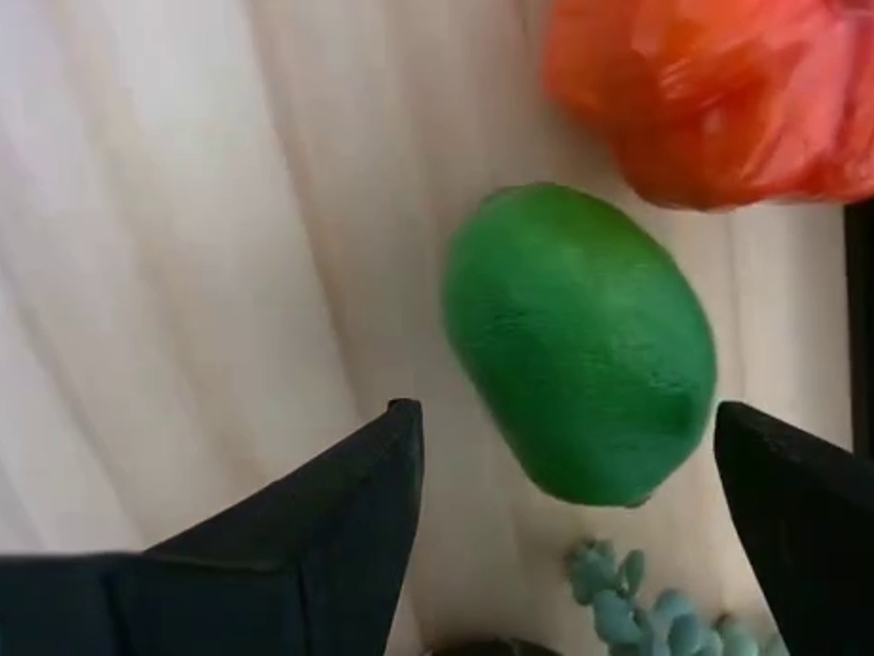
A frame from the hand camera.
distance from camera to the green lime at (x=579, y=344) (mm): 102
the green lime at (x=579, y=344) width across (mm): 42
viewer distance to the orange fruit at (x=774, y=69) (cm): 8.8
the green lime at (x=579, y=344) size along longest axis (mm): 62
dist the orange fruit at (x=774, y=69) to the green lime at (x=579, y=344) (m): 0.050
